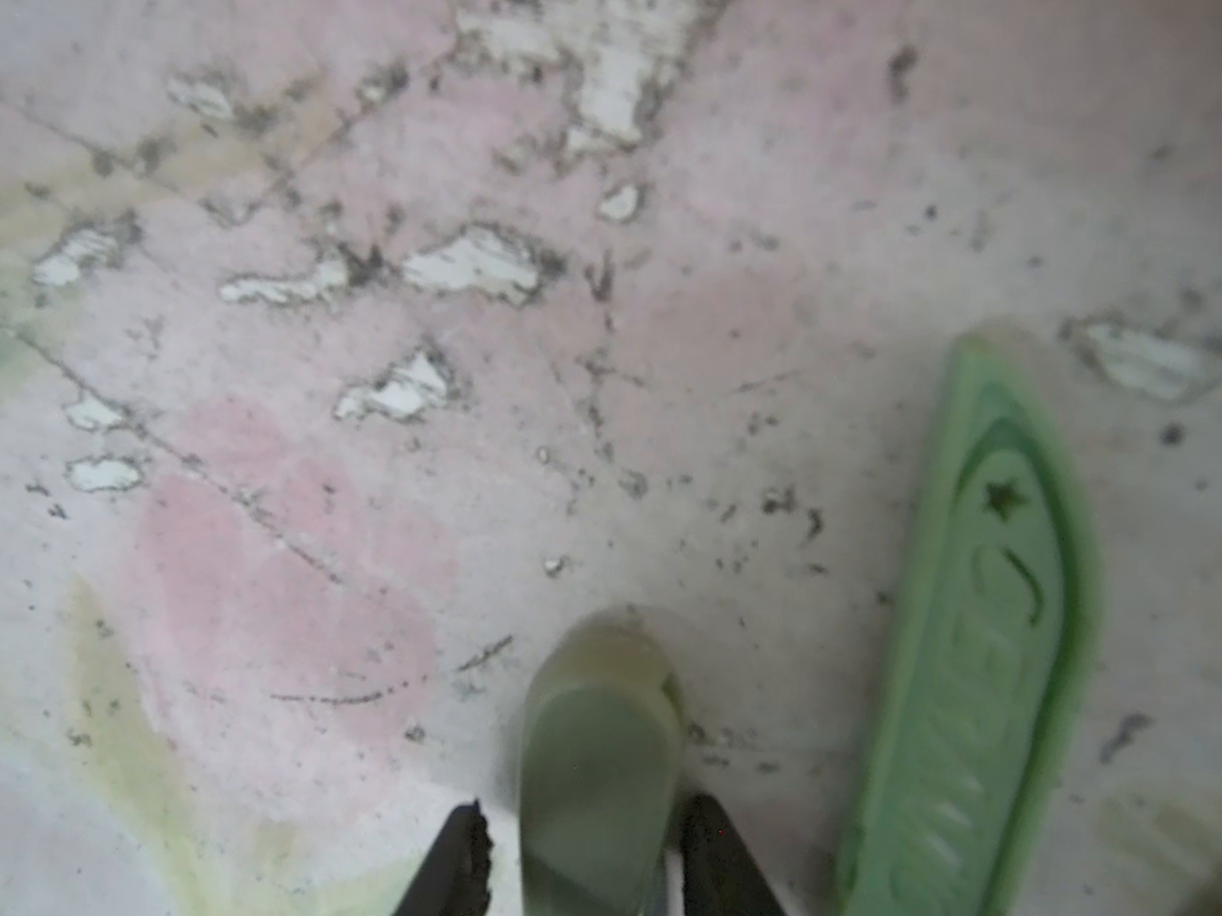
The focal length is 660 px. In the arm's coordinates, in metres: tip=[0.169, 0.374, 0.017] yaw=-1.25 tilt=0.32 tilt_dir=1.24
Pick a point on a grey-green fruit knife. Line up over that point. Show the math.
Grey-green fruit knife: at (598, 753)
Where the gripper would land: (580, 844)
Error right in the picture: about 0.003 m
Error up in the picture: about 0.019 m
Picture right, in the arm's axes = (cos(yaw), sin(yaw)) = (cos(-1.25), sin(-1.25)) = (0.315, -0.949)
Picture up, in the arm's axes = (-sin(yaw), cos(yaw)) = (0.949, 0.315)
Move = error right * picture right + error up * picture up = 0.003 * (0.315, -0.949) + 0.019 * (0.949, 0.315) = (0.019, 0.003) m
New position = tip + move = (0.169, 0.374) + (0.019, 0.003) = (0.188, 0.377) m
Length of the move = sqrt(0.019^2 + 0.003^2) = 0.019 m
Lined up before the move (within 0.02 m)? 0.019 < 0.02, so yes
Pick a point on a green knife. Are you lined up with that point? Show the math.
Green knife: at (969, 685)
Where the gripper would land: (580, 844)
Error right in the picture: about 0.045 m
Error up in the picture: about 0.033 m
Picture right, in the arm's axes = (cos(yaw), sin(yaw)) = (cos(-1.25), sin(-1.25)) = (0.315, -0.949)
Picture up, in the arm's axes = (-sin(yaw), cos(yaw)) = (0.949, 0.315)
Move = error right * picture right + error up * picture up = 0.045 * (0.315, -0.949) + 0.033 * (0.949, 0.315) = (0.045, -0.032) m
New position = tip + move = (0.169, 0.374) + (0.045, -0.032) = (0.214, 0.342) m
Length of the move = sqrt(0.045^2 + (-0.032)^2) = 0.055 m
Lined up (within 0.02 m)? 0.055 >= 0.02, so no
